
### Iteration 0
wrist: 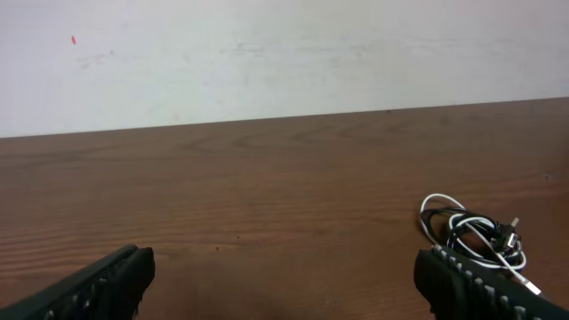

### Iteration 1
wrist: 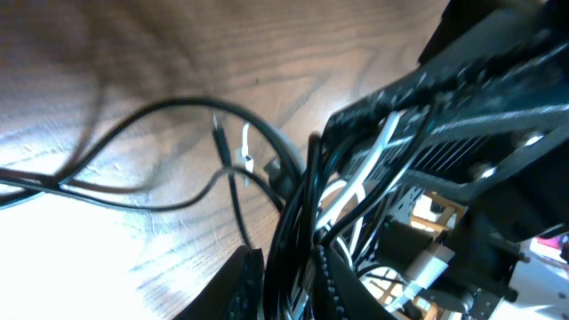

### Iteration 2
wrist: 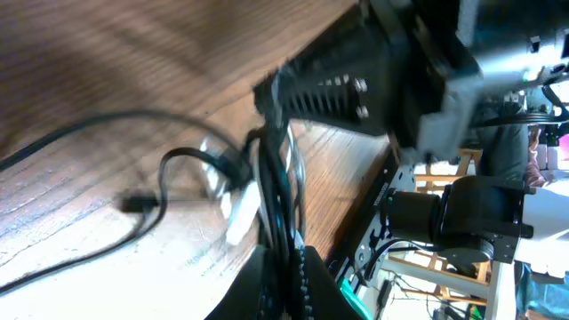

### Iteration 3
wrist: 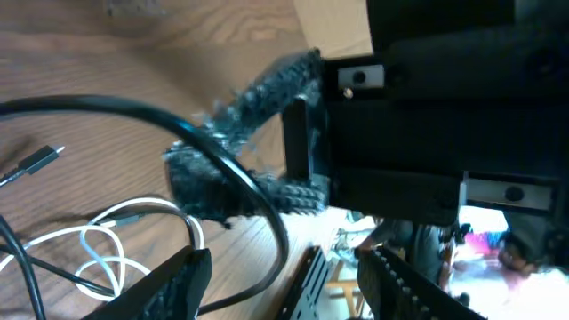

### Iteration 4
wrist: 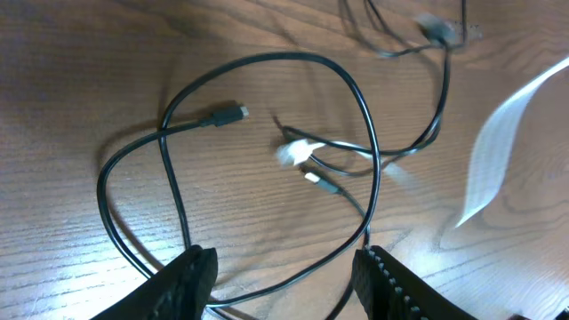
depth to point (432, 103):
33 cm
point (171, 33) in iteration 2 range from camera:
19 cm
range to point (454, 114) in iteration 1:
8 cm
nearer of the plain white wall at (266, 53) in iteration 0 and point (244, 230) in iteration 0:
point (244, 230) in iteration 0
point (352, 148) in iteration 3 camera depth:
11 cm
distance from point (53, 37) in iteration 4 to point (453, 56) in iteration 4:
39 cm
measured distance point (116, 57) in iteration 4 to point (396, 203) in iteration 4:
28 cm
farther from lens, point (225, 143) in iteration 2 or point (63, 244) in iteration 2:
point (225, 143) in iteration 2
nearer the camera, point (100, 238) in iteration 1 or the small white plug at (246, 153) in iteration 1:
point (100, 238) in iteration 1
